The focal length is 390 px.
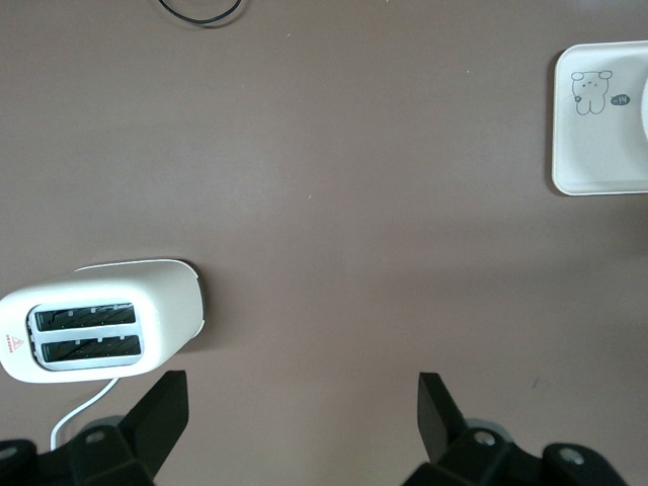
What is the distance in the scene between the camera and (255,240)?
630mm

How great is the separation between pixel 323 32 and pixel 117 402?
69.2 centimetres

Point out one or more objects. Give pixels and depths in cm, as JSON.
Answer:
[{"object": "toaster", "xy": [102, 335], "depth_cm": 51.9}]

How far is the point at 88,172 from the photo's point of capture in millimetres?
623

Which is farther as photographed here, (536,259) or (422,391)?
(536,259)

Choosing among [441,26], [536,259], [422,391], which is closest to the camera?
[422,391]

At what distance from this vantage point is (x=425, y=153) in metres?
0.61

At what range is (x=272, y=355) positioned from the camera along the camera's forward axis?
65.2cm

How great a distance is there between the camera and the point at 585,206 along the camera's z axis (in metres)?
0.61

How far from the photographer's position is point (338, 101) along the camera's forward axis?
60.2 cm

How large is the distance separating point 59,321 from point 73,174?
24.4 cm

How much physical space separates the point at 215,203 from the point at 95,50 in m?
0.30

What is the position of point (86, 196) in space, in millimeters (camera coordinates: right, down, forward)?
(-388, -81, 627)

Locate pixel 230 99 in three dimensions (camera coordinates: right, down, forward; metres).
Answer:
(-0.150, -0.228, 0.605)

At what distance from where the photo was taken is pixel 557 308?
0.63 m

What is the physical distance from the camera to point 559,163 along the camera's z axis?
60.1 centimetres

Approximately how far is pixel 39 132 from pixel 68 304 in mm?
310

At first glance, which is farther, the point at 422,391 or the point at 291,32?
the point at 291,32
